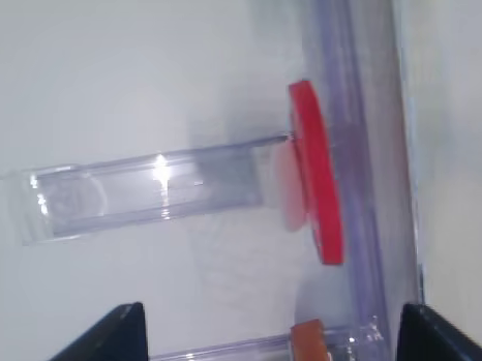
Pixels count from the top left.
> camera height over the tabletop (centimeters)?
26.2 centimetres
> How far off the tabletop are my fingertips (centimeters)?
15.3 centimetres
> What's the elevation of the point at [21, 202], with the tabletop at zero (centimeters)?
0.0 centimetres
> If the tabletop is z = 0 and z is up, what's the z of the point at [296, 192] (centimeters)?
4.3 centimetres
